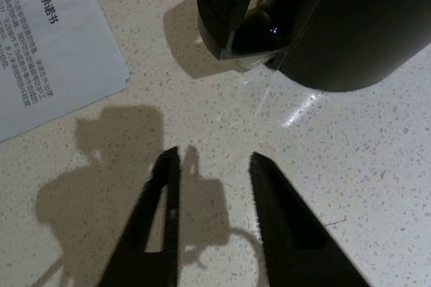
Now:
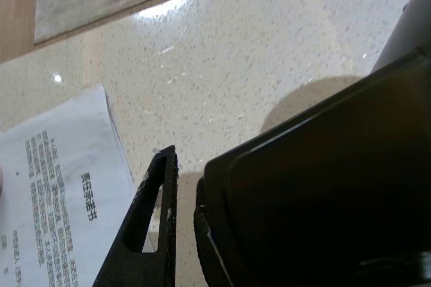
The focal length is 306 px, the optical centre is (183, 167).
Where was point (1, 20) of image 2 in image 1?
out of view
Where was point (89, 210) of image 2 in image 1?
[48, 14]
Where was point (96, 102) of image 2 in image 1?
out of view
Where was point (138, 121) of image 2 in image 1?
out of view
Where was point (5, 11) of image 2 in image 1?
out of view
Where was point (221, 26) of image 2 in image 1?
out of view
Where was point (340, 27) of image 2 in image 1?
out of view
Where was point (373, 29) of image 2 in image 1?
out of view
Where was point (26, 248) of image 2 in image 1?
out of view
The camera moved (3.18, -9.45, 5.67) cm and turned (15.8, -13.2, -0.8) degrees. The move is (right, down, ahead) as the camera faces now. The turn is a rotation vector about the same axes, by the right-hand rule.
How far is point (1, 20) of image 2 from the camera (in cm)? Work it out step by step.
Match in image 1: out of view, so can't triangulate
Depth by eye ≈ 198.4 cm
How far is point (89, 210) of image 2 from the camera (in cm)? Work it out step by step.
Match in image 1: (48, 14)
Lens distortion: small
With the camera's turn undone = (48, 14) rotated by (-15.8, 13.2, 0.8) degrees = (135, 114)
Parallax in y = 114 - 210 = -96 px
Pixels from centre = 114 - 167 = -53 px
Depth = (focal length · move down - pixels from centre · move ahead) / parallax = (306 · (-9.45) - (-53) · 5.67) / (-96) = (-2891.7 - (-300.51)) / (-96) = -2591.19 / (-96) = 27.0 cm
